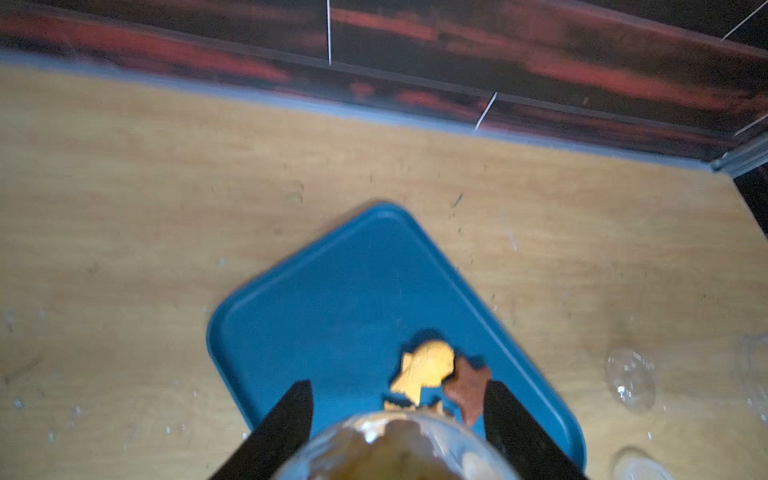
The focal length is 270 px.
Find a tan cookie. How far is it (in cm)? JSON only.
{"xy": [428, 365], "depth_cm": 23.8}
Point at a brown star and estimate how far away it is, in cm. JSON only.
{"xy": [465, 389], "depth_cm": 23.5}
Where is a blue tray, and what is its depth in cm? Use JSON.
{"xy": [326, 321], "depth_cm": 25.2}
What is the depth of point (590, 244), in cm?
35.9
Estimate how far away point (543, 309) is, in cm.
30.5
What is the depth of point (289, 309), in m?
0.250
